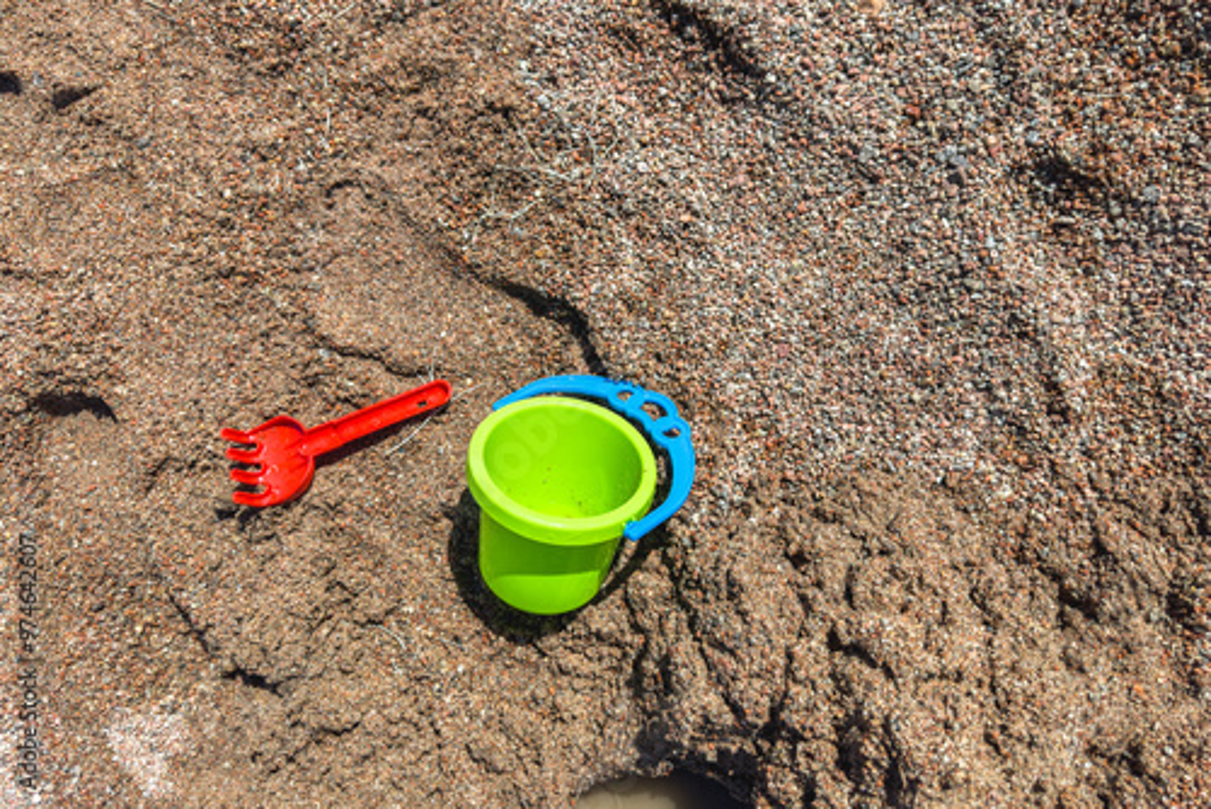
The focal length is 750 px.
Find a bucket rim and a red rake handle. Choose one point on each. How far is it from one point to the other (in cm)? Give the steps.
Bucket rim: pixel (548, 521), depth ≈ 53.1 cm
Red rake handle: pixel (374, 417), depth ≈ 64.0 cm
Difference across the image ≈ 17.2 cm
Depth difference = 64.0 - 53.1 = 10.9 cm
Straight-line distance = √(difference across the image² + depth difference²) = √(17.2² + 10.9²) = 20.4 cm
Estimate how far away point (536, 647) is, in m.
0.654
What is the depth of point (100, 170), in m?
0.629
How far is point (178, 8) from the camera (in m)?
0.631
